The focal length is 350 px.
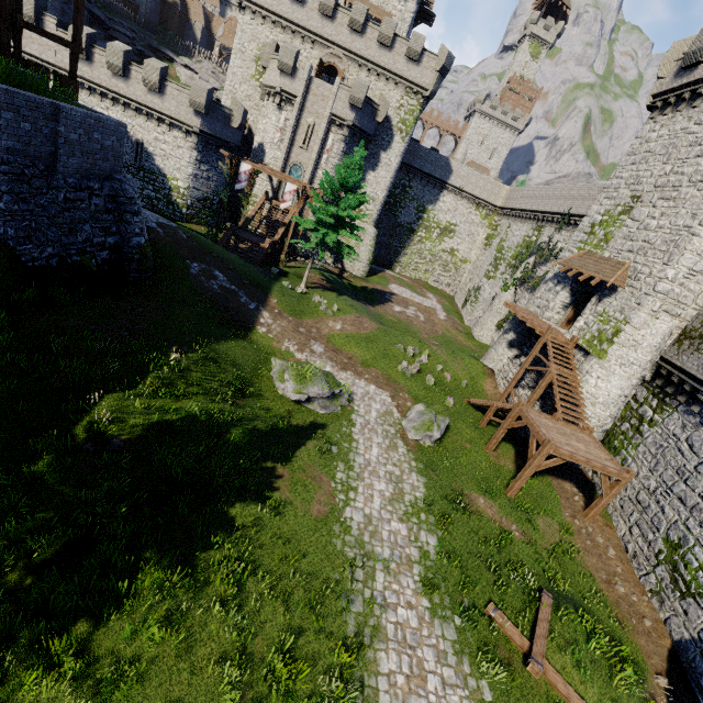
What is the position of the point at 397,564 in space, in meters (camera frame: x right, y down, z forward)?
(1.40, 6.52, 10.79)

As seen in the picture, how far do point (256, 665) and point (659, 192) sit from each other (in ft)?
87.0

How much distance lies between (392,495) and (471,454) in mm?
6419

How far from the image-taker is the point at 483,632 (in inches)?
393

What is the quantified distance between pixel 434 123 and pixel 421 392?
76.1 meters

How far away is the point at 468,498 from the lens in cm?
1470

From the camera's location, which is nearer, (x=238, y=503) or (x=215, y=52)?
(x=238, y=503)

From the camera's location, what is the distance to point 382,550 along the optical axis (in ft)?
36.1

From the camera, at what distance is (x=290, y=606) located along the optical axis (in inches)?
338

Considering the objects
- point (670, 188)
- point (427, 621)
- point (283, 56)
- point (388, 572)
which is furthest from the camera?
point (283, 56)

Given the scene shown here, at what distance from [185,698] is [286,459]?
6664 mm

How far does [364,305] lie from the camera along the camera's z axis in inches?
1240

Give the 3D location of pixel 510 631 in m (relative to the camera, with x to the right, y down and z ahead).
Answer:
(4.54, 8.00, 10.05)

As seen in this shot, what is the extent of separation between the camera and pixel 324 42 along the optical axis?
34.2m

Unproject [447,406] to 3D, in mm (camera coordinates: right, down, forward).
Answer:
(5866, 3386, 21453)

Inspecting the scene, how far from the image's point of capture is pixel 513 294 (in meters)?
35.4

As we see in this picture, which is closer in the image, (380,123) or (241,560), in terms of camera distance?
(241,560)

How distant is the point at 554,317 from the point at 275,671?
2437cm

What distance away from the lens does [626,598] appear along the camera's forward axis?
1292cm

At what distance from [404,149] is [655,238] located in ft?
90.4

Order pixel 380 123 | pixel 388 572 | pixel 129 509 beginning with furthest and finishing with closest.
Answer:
pixel 380 123, pixel 388 572, pixel 129 509

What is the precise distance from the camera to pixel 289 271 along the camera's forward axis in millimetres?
30281

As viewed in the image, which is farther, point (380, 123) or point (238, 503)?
point (380, 123)
